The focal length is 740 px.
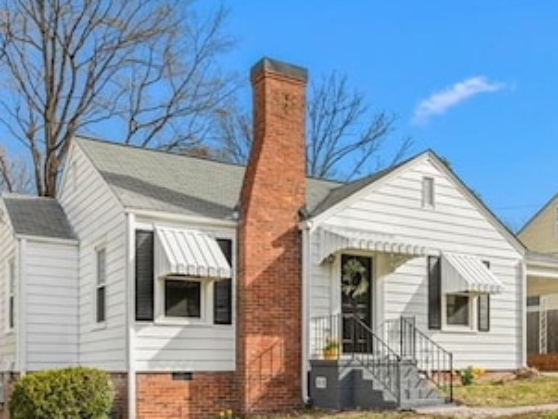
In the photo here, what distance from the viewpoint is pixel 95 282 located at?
565 inches

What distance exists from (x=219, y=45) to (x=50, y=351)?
17.8m

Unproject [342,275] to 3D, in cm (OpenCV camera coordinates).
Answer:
(121, 127, 1410)

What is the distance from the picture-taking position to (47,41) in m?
26.7

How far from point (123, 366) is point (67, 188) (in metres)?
5.75

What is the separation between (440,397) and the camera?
12.2 meters

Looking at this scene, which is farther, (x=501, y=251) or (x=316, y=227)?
(x=501, y=251)

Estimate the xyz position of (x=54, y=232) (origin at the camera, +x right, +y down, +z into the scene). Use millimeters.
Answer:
(-4592, 509, 15629)

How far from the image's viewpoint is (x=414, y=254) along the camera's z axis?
13.9 m

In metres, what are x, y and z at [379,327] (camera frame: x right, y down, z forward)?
(1.97, 2.32, 14.34)

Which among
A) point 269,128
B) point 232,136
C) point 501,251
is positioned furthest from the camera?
point 232,136

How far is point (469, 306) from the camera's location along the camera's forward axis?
15.7 metres

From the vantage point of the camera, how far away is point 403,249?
13.6m

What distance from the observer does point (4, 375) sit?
1634cm

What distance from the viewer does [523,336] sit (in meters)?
16.5

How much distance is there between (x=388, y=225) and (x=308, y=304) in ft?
8.18

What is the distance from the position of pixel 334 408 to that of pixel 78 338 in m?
5.71

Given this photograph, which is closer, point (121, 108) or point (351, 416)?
point (351, 416)

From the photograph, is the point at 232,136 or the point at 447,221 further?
the point at 232,136

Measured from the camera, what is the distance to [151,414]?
1230 centimetres

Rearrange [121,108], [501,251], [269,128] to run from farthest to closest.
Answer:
[121,108], [501,251], [269,128]

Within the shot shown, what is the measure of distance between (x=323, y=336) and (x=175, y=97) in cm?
1732

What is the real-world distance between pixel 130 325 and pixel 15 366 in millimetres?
4192
